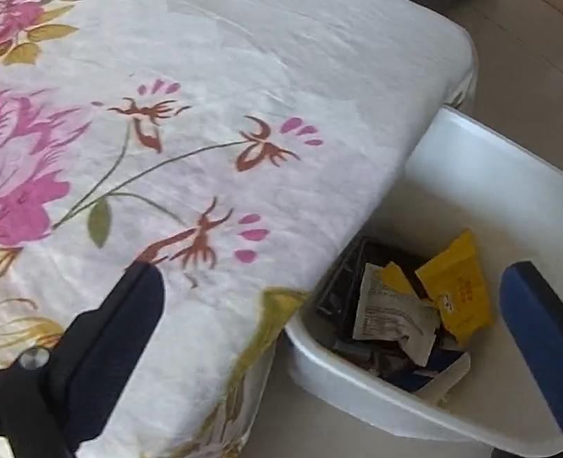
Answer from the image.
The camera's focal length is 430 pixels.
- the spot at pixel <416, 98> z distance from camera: 24.9 cm
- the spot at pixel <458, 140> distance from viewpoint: 32.4 cm
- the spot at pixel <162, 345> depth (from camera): 16.9 cm
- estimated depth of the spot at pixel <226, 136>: 22.4 cm
